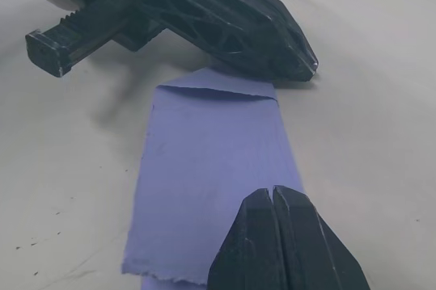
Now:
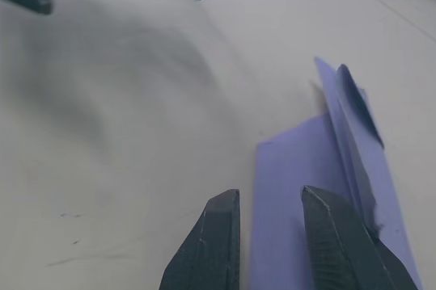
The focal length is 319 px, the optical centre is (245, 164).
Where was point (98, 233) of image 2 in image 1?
[53, 255]
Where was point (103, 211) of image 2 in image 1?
[54, 230]
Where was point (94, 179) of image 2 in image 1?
[38, 200]
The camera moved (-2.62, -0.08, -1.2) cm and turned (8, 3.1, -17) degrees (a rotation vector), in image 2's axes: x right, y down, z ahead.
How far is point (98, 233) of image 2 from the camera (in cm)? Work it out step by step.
Match in image 1: (53, 255)
Lens distortion: small
Corrected for the turn = (53, 255) rotated by (-8, -3.1, 17) degrees = (-6, 240)
Shift in x = -6 − 98 = -104 px
Pixels from centre = -6 − 245 = -251 px
Depth = (focal length × move right − pixels from centre × move ahead) / shift = (319 × (-2.62) − (-251) × (-1.2)) / (-104) = (-835.78 − 301.2) / (-104) = -1136.98 / (-104) = 10.9 cm
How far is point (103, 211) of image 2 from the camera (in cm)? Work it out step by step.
Match in image 1: (54, 230)
Lens distortion: small
Corrected for the turn = (54, 230) rotated by (-8, -3.1, 17) degrees = (6, 214)
Shift in x = 6 − 103 = -97 px
Pixels from centre = 6 − 245 = -239 px
Depth = (focal length × move right − pixels from centre × move ahead) / shift = (319 × (-2.62) − (-239) × (-1.2)) / (-97) = (-835.78 − 286.8) / (-97) = -1122.58 / (-97) = 11.6 cm
